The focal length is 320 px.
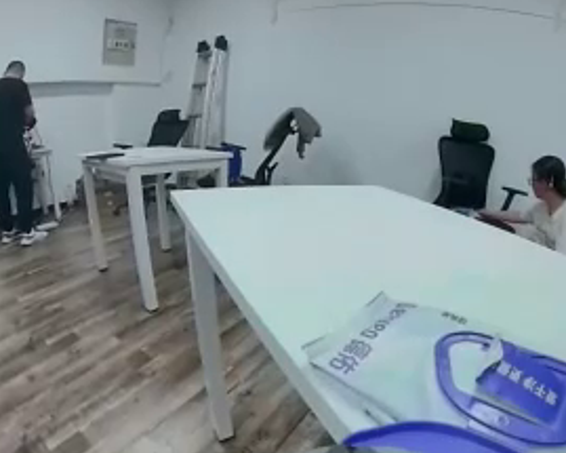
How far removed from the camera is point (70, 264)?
217.7 cm

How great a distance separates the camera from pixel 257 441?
0.881 m

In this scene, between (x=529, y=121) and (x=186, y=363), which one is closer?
(x=186, y=363)

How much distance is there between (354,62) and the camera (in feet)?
9.325

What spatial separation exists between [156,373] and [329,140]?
259.6 cm

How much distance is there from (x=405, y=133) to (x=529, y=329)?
2751 mm

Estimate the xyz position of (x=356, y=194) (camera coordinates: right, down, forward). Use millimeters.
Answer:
(188, -86, 819)

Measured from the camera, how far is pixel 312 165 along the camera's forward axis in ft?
10.795

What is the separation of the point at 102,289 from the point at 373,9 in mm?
3080

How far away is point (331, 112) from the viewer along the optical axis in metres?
3.066

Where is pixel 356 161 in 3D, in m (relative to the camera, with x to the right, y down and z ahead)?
(0.681, -0.635, 3.003)

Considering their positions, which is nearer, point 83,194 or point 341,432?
point 341,432

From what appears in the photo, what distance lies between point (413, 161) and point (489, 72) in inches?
38.46

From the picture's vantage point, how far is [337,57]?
2925 millimetres

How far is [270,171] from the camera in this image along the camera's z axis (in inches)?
111.95

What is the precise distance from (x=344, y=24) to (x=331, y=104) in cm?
77.0

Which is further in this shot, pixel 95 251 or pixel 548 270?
pixel 95 251

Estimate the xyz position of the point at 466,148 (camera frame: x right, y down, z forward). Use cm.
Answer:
(138.9, -66.6, 224.6)

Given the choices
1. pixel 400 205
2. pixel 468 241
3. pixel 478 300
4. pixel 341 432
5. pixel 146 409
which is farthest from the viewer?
pixel 146 409

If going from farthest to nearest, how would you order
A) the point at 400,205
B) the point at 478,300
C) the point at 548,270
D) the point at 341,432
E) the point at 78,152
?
the point at 78,152, the point at 400,205, the point at 548,270, the point at 478,300, the point at 341,432

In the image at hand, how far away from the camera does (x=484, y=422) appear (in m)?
0.119

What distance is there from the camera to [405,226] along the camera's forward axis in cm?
55.9

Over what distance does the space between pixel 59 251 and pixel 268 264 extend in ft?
8.945
